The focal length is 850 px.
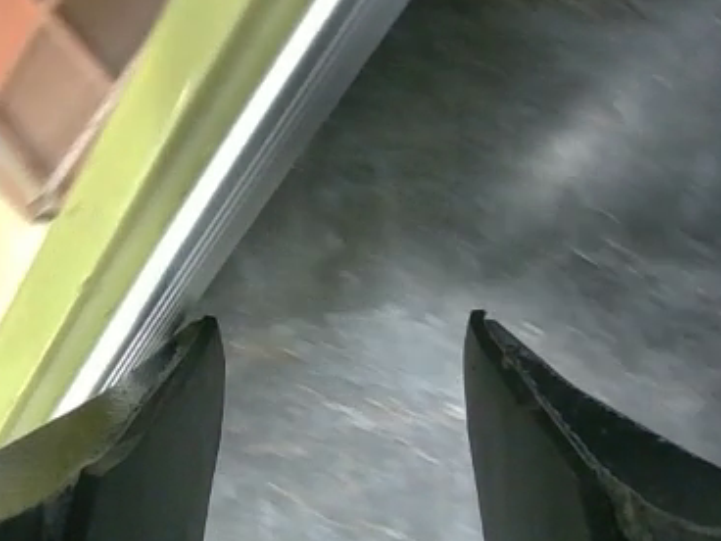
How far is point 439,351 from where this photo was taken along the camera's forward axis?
182mm

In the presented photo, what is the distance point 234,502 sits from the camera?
22.6 centimetres

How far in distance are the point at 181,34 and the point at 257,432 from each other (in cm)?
13.7

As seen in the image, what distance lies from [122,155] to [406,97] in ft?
0.27

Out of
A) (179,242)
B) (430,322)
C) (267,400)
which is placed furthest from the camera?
(267,400)

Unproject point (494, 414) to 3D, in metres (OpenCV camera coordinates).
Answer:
(0.018, 0.019, 0.116)

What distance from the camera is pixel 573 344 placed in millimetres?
165

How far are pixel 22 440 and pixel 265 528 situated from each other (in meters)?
0.14

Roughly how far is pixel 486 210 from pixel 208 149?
0.253ft

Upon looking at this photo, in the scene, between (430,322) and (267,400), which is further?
(267,400)

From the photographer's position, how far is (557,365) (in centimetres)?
16.8

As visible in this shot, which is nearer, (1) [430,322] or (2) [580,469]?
(2) [580,469]

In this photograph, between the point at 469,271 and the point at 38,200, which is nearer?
the point at 38,200

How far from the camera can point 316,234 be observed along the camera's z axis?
0.19 metres

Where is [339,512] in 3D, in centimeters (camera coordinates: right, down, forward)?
(-0.5, 5.8, 20.7)

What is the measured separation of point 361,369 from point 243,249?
41mm

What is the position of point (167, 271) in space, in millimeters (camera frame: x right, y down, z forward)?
(-27, 0, 118)

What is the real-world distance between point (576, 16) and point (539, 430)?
0.282ft

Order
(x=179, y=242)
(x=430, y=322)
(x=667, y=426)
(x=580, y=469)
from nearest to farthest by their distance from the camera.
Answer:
(x=580, y=469), (x=179, y=242), (x=667, y=426), (x=430, y=322)

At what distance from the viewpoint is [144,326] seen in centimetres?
12.5

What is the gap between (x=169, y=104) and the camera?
99 millimetres

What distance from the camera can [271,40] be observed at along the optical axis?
0.10m

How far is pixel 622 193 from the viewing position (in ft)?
0.50
